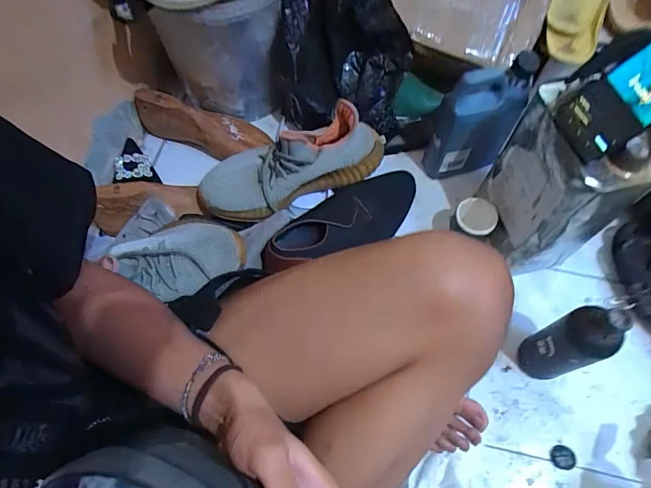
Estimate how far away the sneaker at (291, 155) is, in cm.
64.3
